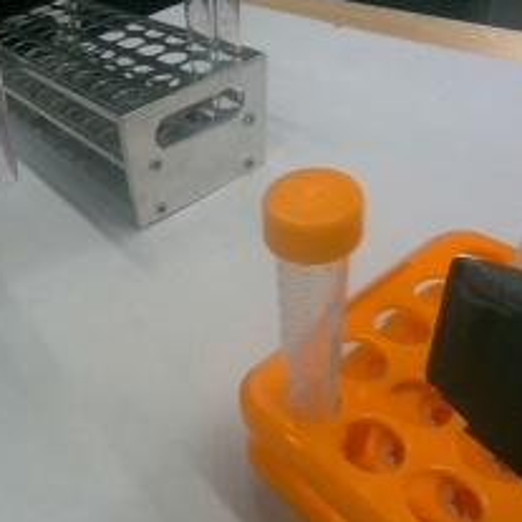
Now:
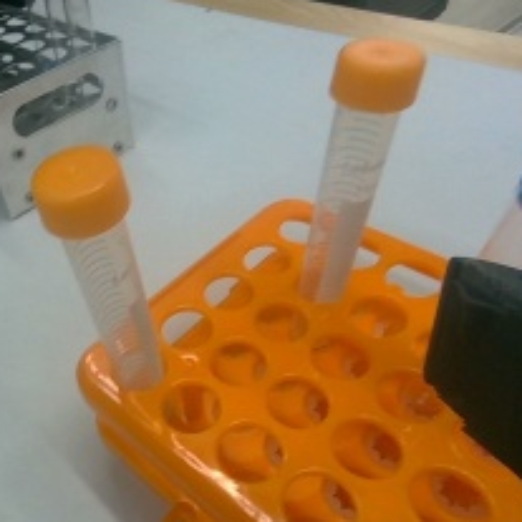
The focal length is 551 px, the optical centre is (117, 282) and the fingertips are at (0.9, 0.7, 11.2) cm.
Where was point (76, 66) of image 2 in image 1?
[222, 80]
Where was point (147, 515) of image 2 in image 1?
out of view
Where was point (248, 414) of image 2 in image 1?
[439, 461]
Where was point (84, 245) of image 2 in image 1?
[303, 271]
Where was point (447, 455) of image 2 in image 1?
out of view
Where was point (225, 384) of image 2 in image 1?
[408, 424]
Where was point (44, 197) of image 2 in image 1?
[276, 220]
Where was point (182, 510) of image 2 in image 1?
out of view
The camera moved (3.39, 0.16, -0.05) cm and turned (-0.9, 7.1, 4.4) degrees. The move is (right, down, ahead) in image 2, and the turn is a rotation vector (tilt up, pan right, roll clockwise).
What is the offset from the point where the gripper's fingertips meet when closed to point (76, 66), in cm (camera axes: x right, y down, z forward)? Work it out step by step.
In image 1: (222, 80)
Lens distortion: small
With the camera's turn undone = (222, 80) rotated by (0.9, -7.1, -4.4) degrees = (137, 68)
Shift in x = 137 - 76 = 61 px
Pixels from centre = 137 - 117 = 20 px
Depth = (focal length × move right - pixels from centre × move ahead) / shift = (551 × 3.39 - 20 × (-0.05)) / 61 = (1867.89 - (-1)) / 61 = 1868.89 / 61 = 30.6 cm
Right of the camera = (x - centre x) × depth / focal length = (76 - 117) × 30.6 / 551 = -2.3 cm
Down from the camera = (y - centre y) × depth / focal length = (66 - 282) × 30.6 / 551 = -12.0 cm
From the fingertips = (right, down, depth) - fingertips = (-2.3, -12.0, 30.6) - (0.9, 0.7, 11.2) = (-3.2, -12.7, 19.4) cm
Between the fingers? no
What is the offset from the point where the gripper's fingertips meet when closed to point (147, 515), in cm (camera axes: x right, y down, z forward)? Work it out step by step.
In image 1: out of view, so can't triangulate
Estimated depth ≈ 19.5 cm
Right of the camera = (x - centre x) × depth / focal length = (147 - 117) × 19.5 / 551 = 1.1 cm
Down from the camera = (y - centre y) × depth / focal length = (515 - 282) × 19.5 / 551 = 8.2 cm
From the fingertips = (right, down, depth) - fingertips = (1.1, 8.2, 19.5) - (0.9, 0.7, 11.2) = (0.2, 7.5, 8.3) cm
Between the fingers? no
